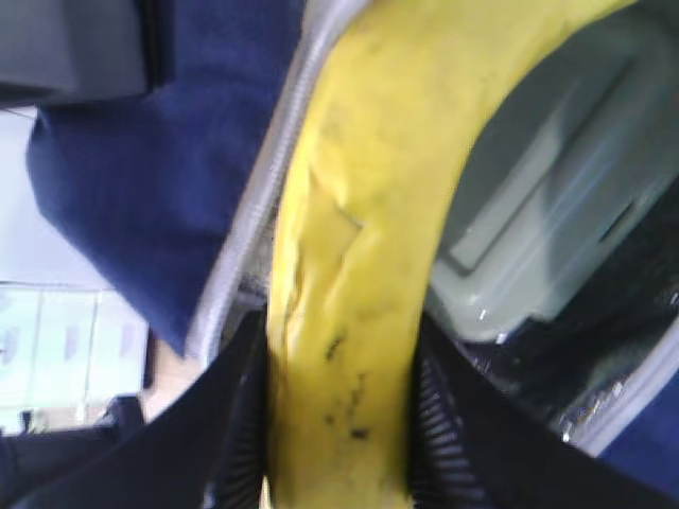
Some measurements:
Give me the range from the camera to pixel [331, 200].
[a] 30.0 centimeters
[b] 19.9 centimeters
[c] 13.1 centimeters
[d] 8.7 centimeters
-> d
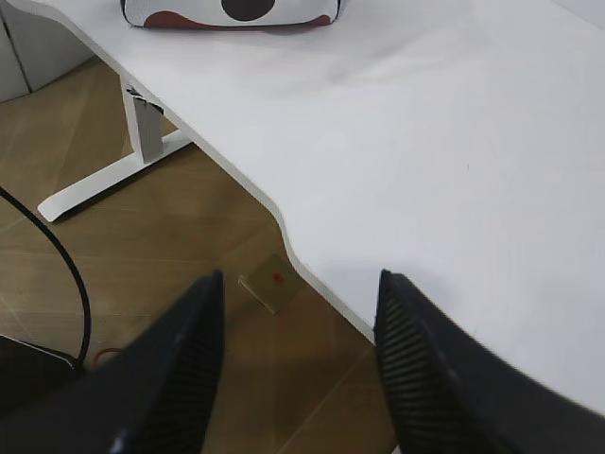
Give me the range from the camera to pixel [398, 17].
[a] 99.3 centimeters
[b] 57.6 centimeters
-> b
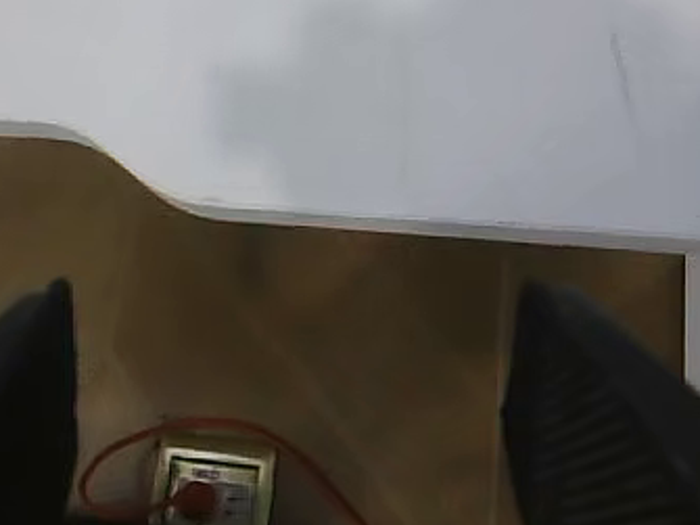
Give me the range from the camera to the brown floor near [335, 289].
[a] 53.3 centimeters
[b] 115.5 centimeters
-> b
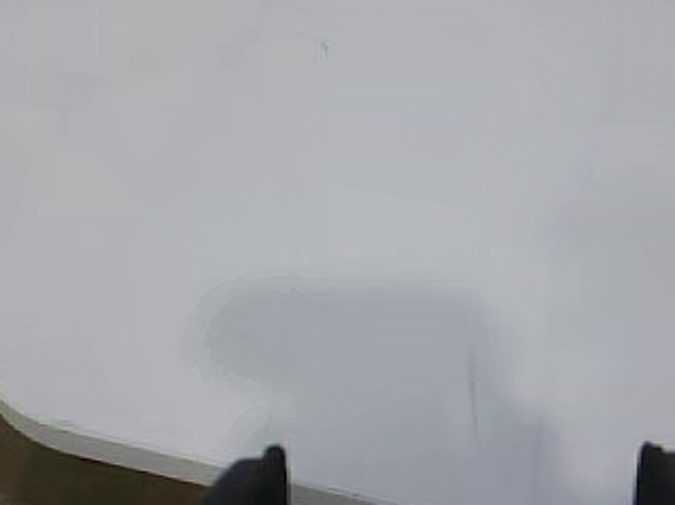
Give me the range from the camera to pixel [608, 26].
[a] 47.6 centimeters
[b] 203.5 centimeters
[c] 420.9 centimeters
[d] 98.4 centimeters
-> a
